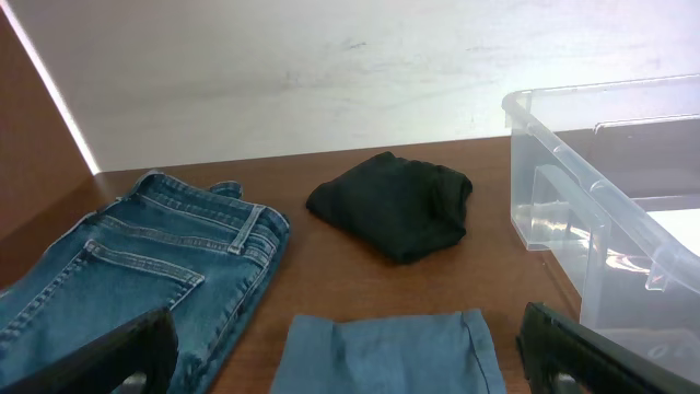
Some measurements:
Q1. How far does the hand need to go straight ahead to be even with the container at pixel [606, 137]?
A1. Something like 28.1 centimetres.

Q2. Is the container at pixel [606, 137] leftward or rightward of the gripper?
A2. My answer: right.

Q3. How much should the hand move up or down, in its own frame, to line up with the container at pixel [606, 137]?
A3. It's 3.1 centimetres down.

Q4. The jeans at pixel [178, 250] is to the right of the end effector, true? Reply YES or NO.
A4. NO.

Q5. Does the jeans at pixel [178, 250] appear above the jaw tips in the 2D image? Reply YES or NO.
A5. YES.

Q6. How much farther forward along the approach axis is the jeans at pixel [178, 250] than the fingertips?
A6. Still 21.9 centimetres.

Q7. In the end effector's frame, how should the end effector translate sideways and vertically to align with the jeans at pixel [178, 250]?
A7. Shift 17.0 centimetres left and 12.7 centimetres down.

